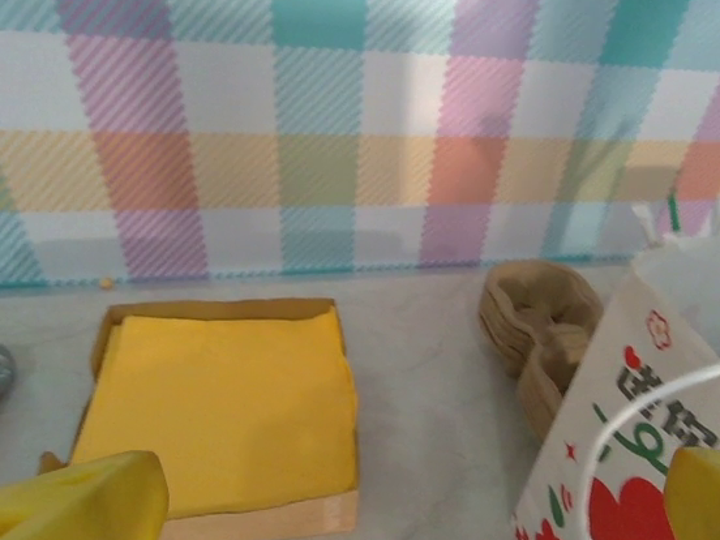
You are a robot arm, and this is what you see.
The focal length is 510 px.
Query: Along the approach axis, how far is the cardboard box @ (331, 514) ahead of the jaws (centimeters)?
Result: Around 18.7 cm
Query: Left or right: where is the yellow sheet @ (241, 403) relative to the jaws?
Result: Left
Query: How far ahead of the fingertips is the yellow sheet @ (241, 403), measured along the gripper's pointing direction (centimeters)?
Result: Around 27.5 cm
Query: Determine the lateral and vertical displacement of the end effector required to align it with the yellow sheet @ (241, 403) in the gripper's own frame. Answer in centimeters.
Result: Left 14.1 cm / down 20.6 cm
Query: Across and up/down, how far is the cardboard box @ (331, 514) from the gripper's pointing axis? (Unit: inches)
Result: Left 2.2 in / down 9.2 in
